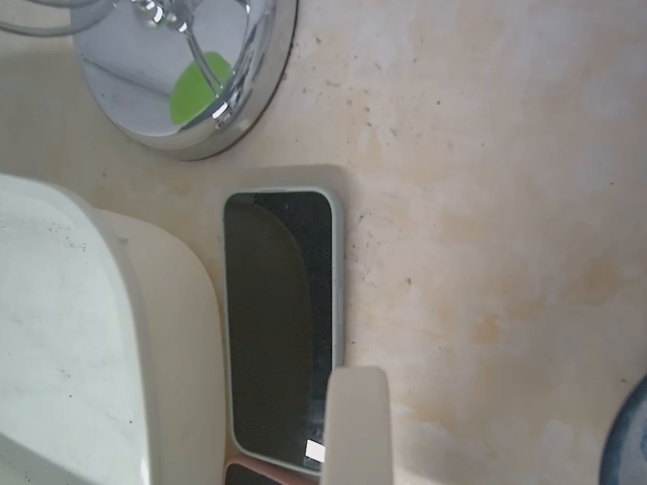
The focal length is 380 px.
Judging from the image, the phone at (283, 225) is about 151 mm long.
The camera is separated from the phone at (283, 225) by 205 mm.
